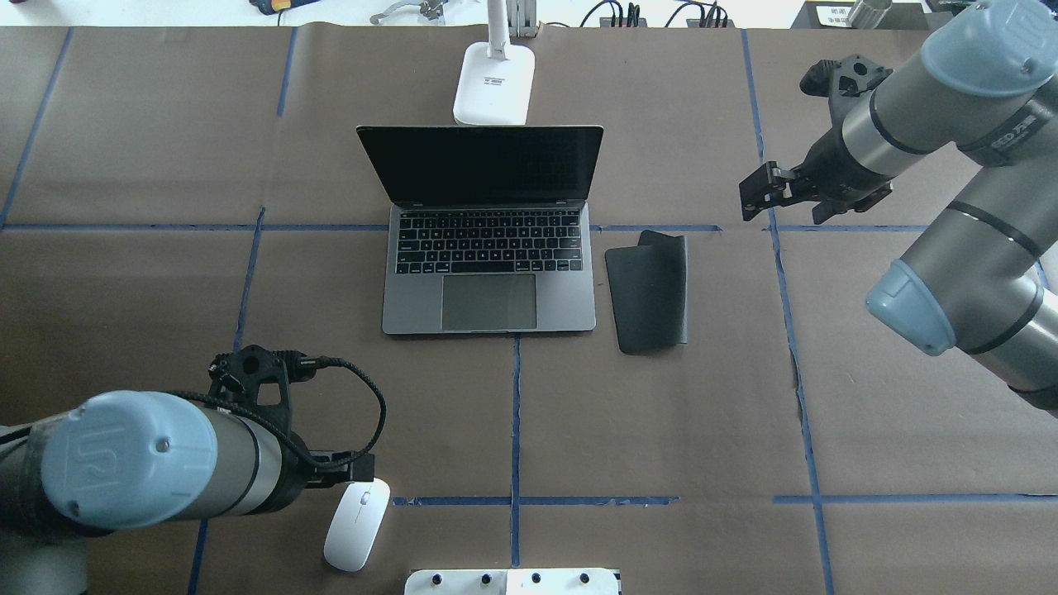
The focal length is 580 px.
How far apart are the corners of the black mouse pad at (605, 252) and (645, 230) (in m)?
0.072
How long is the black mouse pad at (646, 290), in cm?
19.3
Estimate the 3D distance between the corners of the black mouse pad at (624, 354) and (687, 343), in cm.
9.1
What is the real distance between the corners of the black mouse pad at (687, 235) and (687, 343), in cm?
16.6
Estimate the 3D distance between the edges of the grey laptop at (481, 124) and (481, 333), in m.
0.347
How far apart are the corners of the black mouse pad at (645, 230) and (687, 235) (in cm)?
6.4
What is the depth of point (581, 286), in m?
0.855
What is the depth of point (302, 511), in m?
0.749
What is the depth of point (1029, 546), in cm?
74.4
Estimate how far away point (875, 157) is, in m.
0.517
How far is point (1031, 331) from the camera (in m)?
0.439
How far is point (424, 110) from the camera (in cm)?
97.8
